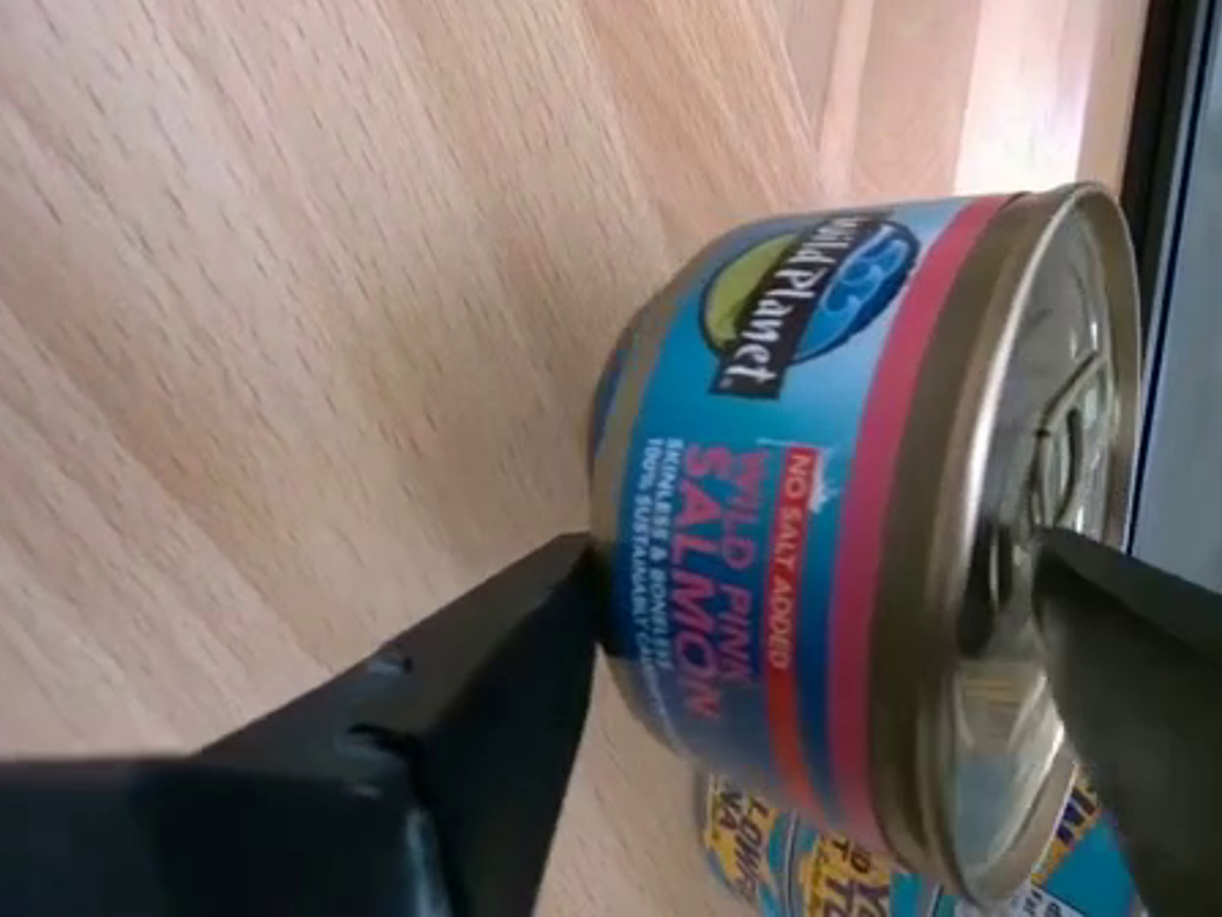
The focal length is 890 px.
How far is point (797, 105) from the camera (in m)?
0.196
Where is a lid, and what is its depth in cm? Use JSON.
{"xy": [1054, 427], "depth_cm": 10.9}
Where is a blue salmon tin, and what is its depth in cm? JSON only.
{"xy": [838, 481], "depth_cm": 8.9}
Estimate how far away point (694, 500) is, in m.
0.095
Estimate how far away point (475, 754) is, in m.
0.069
